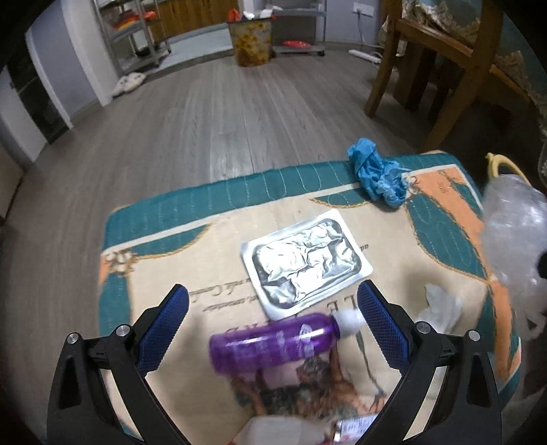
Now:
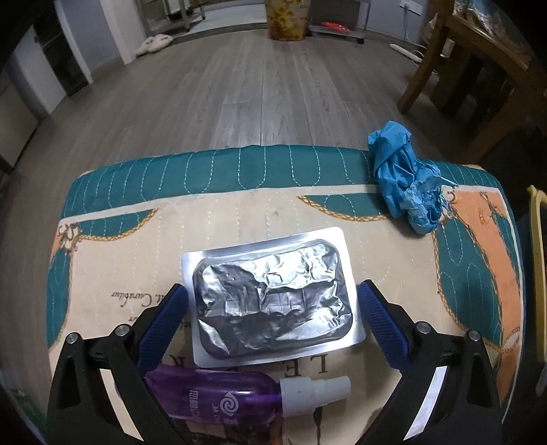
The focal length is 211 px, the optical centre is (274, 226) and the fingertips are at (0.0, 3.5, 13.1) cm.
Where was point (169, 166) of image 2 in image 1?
[212, 191]
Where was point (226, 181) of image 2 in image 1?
[259, 196]
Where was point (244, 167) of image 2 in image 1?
[270, 185]
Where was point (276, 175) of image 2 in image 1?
[293, 187]
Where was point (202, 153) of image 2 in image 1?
[236, 179]
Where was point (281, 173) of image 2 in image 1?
[295, 185]
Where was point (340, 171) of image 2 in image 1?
[333, 178]
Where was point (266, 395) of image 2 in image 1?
[327, 325]
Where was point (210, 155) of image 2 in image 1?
[242, 180]
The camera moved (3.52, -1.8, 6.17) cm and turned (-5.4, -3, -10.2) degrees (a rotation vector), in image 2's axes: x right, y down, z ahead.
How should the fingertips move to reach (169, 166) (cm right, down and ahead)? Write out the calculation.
Same point in image 1: (212, 191)
Lens distortion: too large to triangulate
Depth ≈ 14.0 cm
Right of the camera ≈ -7.9 cm
Down from the camera ≈ -4.5 cm
From the fingertips = (right, down, depth) − fingertips = (-7.9, -4.5, 14.0) − (0.0, 3.5, 13.1) = (-7.9, -8.0, 0.9) cm
Between the fingers? no
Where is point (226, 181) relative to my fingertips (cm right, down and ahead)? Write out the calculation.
Same point in image 1: (259, 196)
Lens distortion: small
Without the rotation = (259, 196) rotated by (5.4, 3, 10.2) degrees = (277, 174)
Shift in x = 277 − 226 = 51 px
Pixels from centre = 277 − 274 = 3 px
Depth = (focal length × move right − pixels from centre × move ahead) ÷ shift = (211 × 3.52 − 3 × 6.17) ÷ 51 = (742.72 − 18.51) ÷ 51 = 724.21 ÷ 51 = 14.2 cm
Right of the camera ≈ -3.4 cm
Down from the camera ≈ -3.1 cm
From the fingertips = (right, down, depth) − fingertips = (-3.4, -3.1, 14.2) − (0.0, 3.5, 13.1) = (-3.4, -6.6, 1.1) cm
Between the fingers? no
